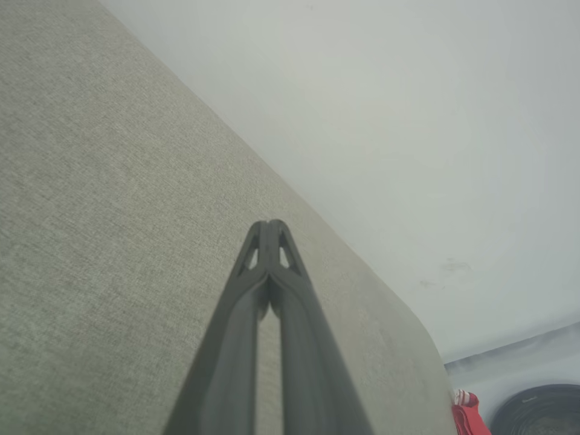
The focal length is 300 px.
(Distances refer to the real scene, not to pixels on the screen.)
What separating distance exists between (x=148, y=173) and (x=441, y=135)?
59.3 cm

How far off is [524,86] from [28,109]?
0.740 meters

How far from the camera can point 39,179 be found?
0.162 metres

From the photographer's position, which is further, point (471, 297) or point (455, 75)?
point (471, 297)

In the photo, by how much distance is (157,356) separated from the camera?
0.167 m

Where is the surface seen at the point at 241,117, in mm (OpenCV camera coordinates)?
(-102, -210, 612)

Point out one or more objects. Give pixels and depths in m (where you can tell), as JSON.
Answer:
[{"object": "dark round door", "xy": [568, 411]}, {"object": "garment", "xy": [467, 414], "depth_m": 0.512}]

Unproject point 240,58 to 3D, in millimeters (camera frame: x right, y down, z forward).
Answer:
(-93, -300, 545)

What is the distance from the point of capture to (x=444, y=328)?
3.379 feet

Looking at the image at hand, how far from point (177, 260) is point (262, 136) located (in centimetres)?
47.5

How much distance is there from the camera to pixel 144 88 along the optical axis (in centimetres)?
28.6

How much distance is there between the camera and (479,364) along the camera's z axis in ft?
3.686

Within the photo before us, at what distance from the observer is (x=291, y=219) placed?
0.380 m

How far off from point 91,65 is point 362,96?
470 millimetres

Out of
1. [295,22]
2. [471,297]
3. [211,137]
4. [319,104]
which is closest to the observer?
[211,137]

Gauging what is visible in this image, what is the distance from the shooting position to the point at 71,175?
17.8 centimetres

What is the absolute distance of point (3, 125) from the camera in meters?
0.160

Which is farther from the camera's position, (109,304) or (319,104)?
(319,104)
